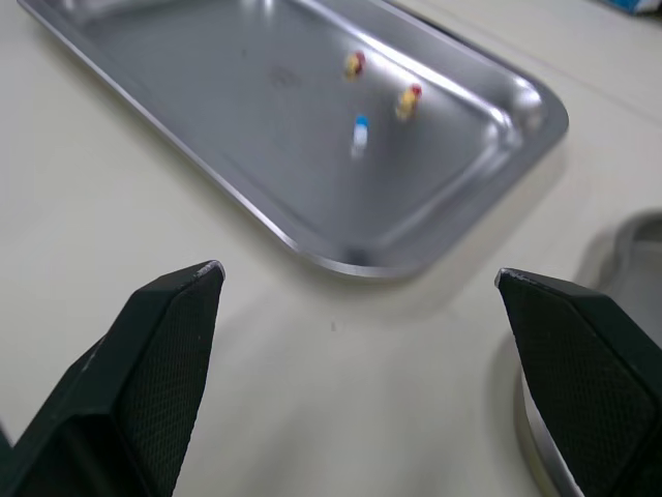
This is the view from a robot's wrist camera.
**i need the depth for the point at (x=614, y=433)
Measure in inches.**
Depth: 2.5 inches.

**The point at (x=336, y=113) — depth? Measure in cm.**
That's 24.4 centimeters.

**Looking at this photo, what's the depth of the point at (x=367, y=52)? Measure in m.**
The camera is 0.295 meters from the point at (x=367, y=52).

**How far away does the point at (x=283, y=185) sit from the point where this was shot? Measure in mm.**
Roughly 198 millimeters.

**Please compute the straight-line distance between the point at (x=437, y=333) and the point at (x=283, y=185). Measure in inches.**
That's roughly 3.9 inches.

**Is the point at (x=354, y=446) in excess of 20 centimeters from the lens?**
no

